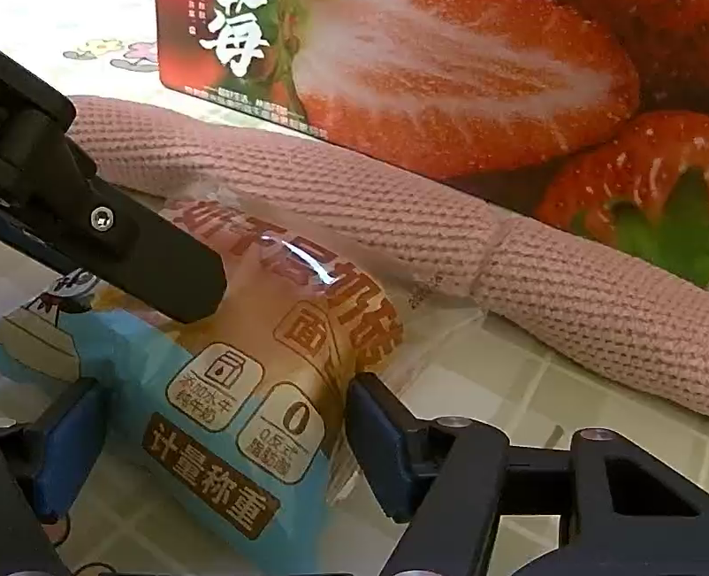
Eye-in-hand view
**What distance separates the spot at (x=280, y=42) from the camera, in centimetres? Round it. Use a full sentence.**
From where the picture was taken, the spot at (x=280, y=42) is about 29 centimetres away.

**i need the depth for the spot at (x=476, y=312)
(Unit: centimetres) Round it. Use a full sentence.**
The camera sees the spot at (x=476, y=312) at a depth of 23 centimetres.

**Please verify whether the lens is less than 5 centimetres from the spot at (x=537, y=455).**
no

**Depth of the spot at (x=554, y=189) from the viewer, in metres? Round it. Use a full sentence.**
The range from the camera to the spot at (x=554, y=189) is 0.26 metres.

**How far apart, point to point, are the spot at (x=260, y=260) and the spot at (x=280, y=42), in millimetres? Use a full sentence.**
The direct distance between the spot at (x=260, y=260) and the spot at (x=280, y=42) works out to 178 millimetres.

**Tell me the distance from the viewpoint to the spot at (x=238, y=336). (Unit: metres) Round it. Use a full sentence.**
The spot at (x=238, y=336) sits 0.13 metres from the camera.

